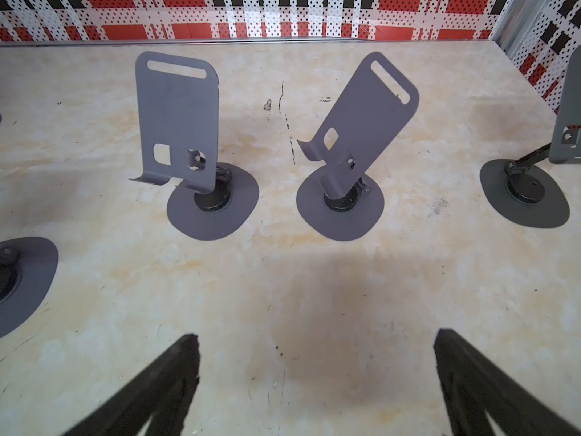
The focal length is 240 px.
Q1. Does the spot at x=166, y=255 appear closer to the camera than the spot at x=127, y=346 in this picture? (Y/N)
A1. N

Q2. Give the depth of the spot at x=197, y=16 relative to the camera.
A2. 43.4 cm

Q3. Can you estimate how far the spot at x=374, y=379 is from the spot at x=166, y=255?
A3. 19.0 cm

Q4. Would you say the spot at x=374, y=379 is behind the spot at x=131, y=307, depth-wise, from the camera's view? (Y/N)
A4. N

